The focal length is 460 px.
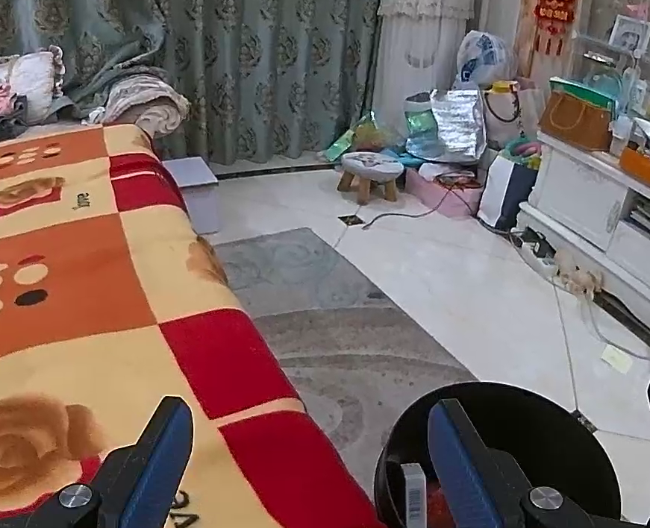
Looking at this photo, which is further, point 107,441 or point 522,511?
point 107,441

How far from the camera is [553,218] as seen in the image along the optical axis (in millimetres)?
1625

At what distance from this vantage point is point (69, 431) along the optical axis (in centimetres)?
27.0

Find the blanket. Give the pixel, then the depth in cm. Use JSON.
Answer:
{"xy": [33, 347], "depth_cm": 33.4}

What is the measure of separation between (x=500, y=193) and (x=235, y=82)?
1292 mm

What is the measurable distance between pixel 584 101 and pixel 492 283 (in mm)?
753

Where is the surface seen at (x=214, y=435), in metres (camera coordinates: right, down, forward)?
(-0.074, 0.114, 0.287)

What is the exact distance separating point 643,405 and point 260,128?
1.991 meters

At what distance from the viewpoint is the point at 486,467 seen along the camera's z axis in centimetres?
8.5

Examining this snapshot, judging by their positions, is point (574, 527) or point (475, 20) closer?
point (574, 527)

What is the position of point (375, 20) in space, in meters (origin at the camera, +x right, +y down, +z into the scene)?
(0.275, -1.295, 2.190)

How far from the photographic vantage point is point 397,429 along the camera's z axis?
327 mm

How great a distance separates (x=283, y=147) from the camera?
2.353 m

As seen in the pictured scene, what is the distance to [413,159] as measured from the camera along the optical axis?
2033mm

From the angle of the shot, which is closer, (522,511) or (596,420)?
(522,511)

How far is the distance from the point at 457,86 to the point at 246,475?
7.068 ft

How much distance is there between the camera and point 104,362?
33.4 cm

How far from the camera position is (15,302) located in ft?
1.251
